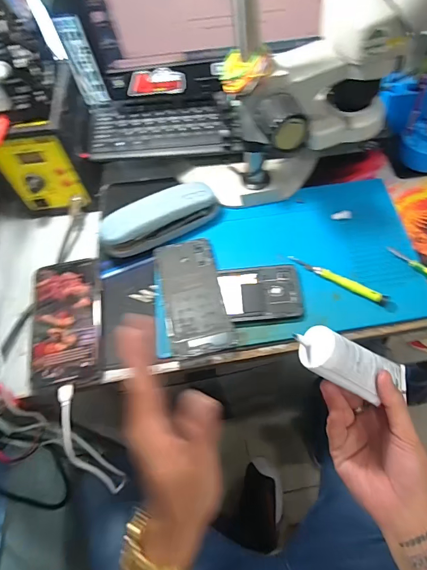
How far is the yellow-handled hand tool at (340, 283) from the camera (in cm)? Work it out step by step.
Edges: (290, 258), (387, 302)
Real size across the line of sight ≈ 13.5 cm
Size in the image = √((387 - 290)² + (302 - 258)²) = 107 px
Focal length ≈ 380 px
Distance = focal length × real size / size in the image = 380 × 13.5 / 107 = 47.9 cm
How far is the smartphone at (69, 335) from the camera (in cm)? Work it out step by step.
Edges: (55, 264), (54, 391)
Real size across the line of sight ≈ 15.1 cm
Size in the image = √((55 - 54)² + (391 - 264)²) = 127 px
Distance = focal length × real size / size in the image = 380 × 15.1 / 127 = 45.2 cm
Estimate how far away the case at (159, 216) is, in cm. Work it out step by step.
Edges: (100, 245), (214, 193)
Real size across the line of sight ≈ 16.8 cm
Size in the image = √((214 - 100)² + (245 - 193)²) = 125 px
Distance = focal length × real size / size in the image = 380 × 16.8 / 125 = 51.1 cm
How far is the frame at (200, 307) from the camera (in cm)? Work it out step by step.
Edges: (180, 242), (205, 356)
Real size across the line of sight ≈ 14.3 cm
Size in the image = √((205 - 180)² + (356 - 242)²) = 117 px
Distance = focal length × real size / size in the image = 380 × 14.3 / 117 = 46.4 cm
